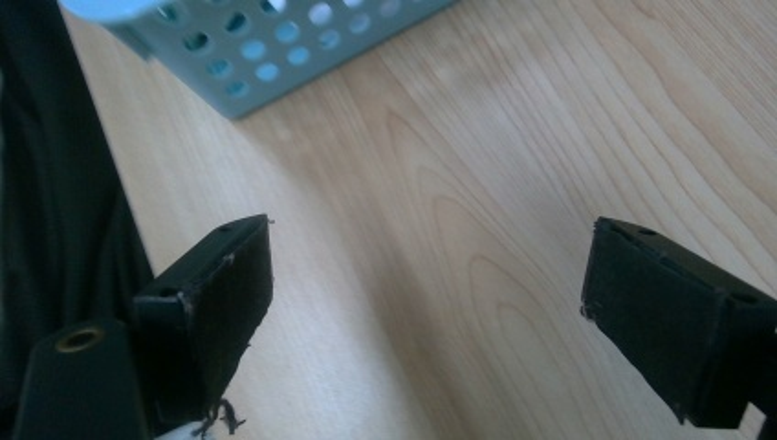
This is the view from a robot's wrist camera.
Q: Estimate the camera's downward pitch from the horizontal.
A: 76°
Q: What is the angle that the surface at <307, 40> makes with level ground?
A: 88°
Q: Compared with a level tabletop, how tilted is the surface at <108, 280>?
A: 13°
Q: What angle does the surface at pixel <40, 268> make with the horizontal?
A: 39°
